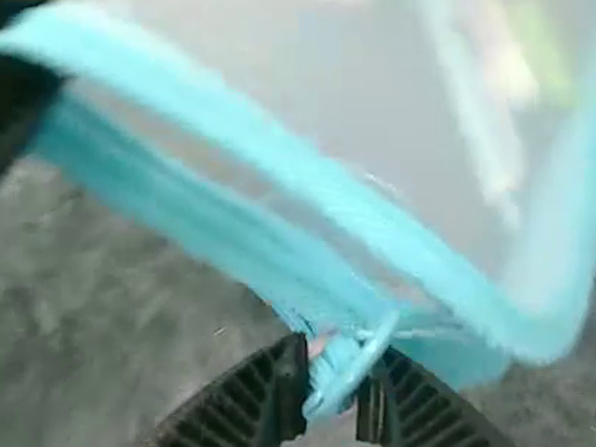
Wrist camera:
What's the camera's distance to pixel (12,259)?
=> Measured from the camera, pixel (12,259) is 0.230 meters away.
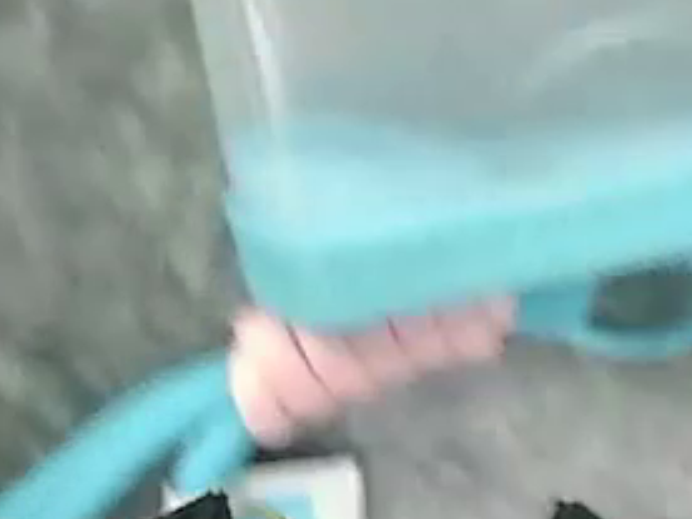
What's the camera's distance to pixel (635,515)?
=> Measured from the camera, pixel (635,515) is 0.156 meters away.
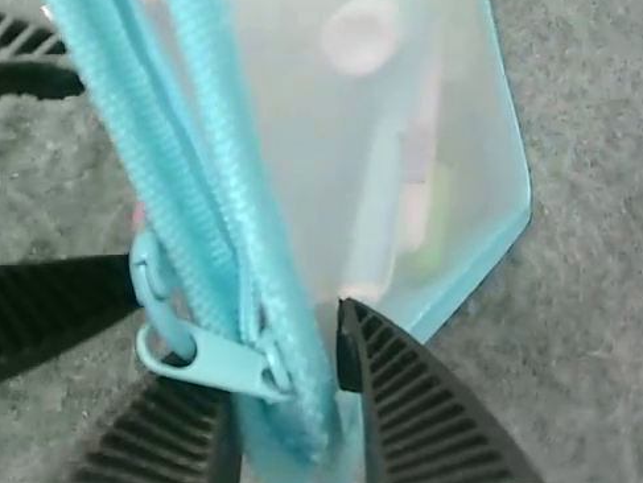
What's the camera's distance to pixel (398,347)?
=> Measured from the camera, pixel (398,347) is 0.116 meters away.
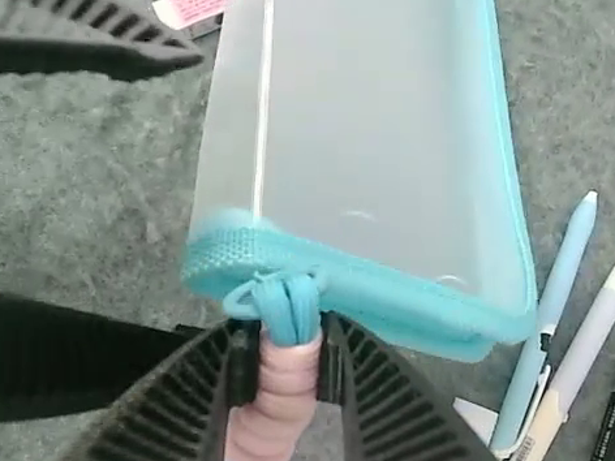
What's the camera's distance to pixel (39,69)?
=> Measured from the camera, pixel (39,69) is 0.127 meters away.
